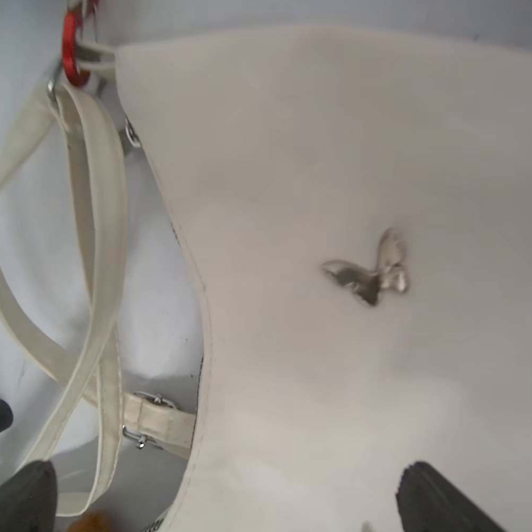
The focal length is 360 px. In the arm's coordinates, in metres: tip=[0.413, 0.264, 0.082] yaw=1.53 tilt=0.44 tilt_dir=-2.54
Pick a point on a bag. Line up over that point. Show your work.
Bag: at (317, 123)
Spot straight below the gripper: (264, 399)
Offset right in the image ≈ 0.018 m
Offset up in the image ≈ 0.099 m
Image right, in the arm's axes = (cos(yaw), sin(yaw)) = (cos(1.53), sin(1.53)) = (0.041, 0.999)
Image up, in the arm's axes = (-sin(yaw), cos(yaw)) = (-0.999, 0.041)
Move = offset right · image right + offset up · image up = 0.018 · (0.041, 0.999) + 0.099 · (-0.999, 0.041) = (-0.098, 0.022) m
New position = tip + move = (0.413, 0.264) + (-0.098, 0.022) = (0.315, 0.286) m
Length of the move = √((-0.098)² + 0.022²) = 0.100 m
Lined up already (within 0.02 m)? 0.100 ≥ 0.02, so no
